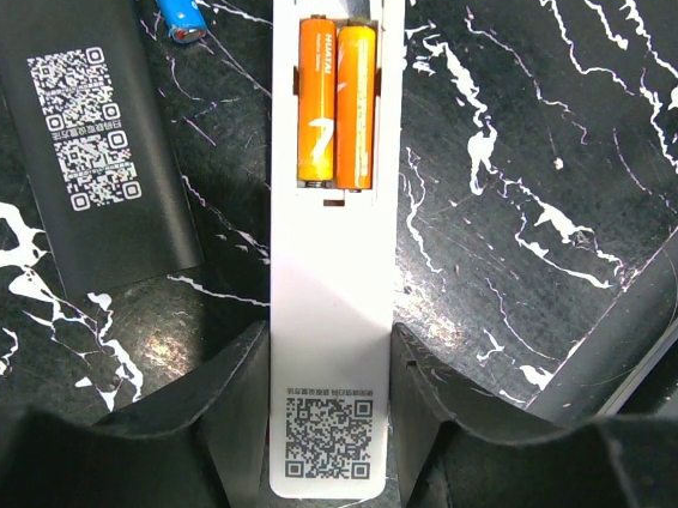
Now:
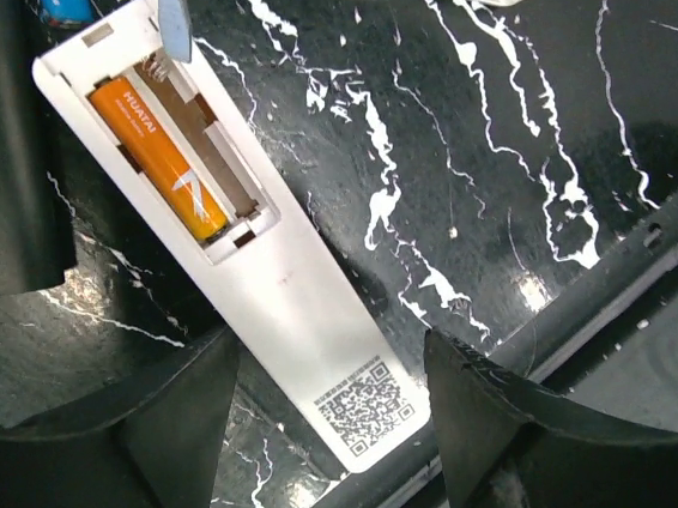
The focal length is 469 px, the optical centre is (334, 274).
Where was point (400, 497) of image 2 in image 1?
hidden
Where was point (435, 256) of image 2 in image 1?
[545, 191]
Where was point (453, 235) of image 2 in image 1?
[559, 166]
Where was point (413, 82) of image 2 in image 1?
[487, 23]
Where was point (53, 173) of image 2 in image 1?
[182, 170]
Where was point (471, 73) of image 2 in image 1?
[542, 3]
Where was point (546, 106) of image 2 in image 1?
[630, 16]
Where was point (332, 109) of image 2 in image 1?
[414, 66]
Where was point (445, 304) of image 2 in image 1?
[566, 240]
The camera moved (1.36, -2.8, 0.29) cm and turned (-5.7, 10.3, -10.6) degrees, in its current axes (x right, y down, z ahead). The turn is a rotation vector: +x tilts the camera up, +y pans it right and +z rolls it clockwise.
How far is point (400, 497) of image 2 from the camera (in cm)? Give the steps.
In image 1: hidden, so can't triangulate
Estimated depth: about 20.8 cm
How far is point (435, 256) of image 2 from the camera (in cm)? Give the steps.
In image 1: (545, 191)
Lens distortion: small
Corrected for the turn = (545, 191) rotated by (5.7, -10.3, 10.6) degrees = (468, 180)
Shift in y = 180 - 256 = -76 px
Pixels from centre = 180 - 274 = -94 px
Depth = (focal length * move down - pixels from centre * move ahead) / shift = (469 * (-2.8) - (-94) * 0.29) / (-76) = (-1313.2 - (-27.26)) / (-76) = -1285.94 / (-76) = 16.9 cm
